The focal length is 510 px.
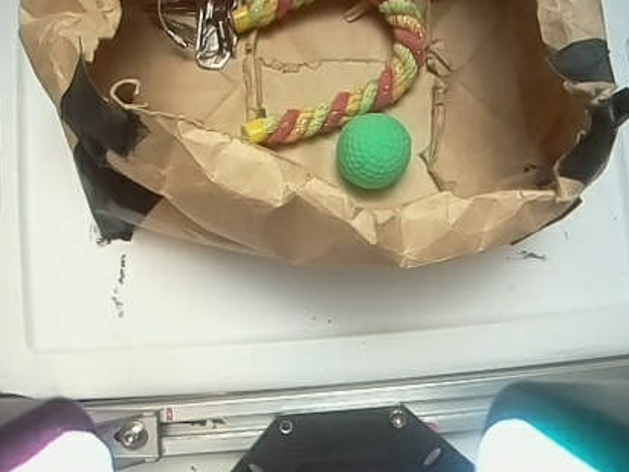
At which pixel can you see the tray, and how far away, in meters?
[274,313], 0.285 meters

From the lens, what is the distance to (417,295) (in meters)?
0.29

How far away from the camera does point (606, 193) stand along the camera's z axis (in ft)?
1.00

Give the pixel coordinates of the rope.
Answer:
[400,45]

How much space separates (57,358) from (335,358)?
16.0cm

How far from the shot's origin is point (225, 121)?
0.972ft

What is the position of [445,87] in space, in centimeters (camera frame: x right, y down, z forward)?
(7.6, -8.7, 30.0)

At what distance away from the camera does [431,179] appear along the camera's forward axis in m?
0.29

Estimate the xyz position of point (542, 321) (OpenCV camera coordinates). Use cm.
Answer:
(13.1, 4.9, 29.3)

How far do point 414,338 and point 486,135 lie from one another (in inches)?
4.88

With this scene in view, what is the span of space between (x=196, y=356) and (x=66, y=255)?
96 millimetres

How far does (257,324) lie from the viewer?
0.28 m

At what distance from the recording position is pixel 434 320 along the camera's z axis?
290 mm

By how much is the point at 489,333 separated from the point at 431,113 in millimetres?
131

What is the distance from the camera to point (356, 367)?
0.28 metres

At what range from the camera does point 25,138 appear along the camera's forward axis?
0.946 feet
